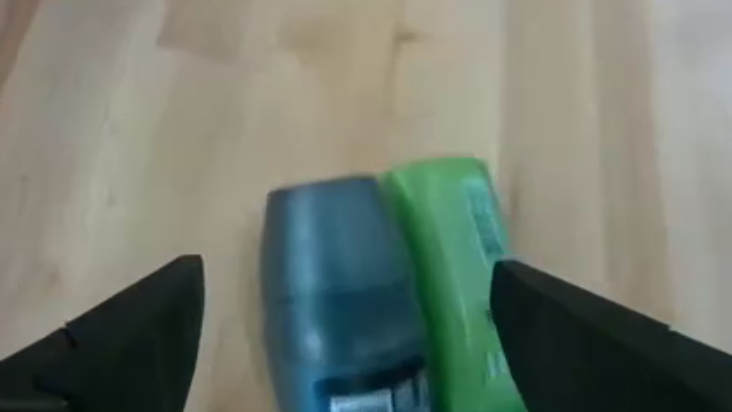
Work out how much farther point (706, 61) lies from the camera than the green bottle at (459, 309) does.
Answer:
131 mm farther.
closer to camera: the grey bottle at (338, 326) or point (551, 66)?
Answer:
The grey bottle at (338, 326).
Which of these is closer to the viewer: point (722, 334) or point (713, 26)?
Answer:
It's point (722, 334).
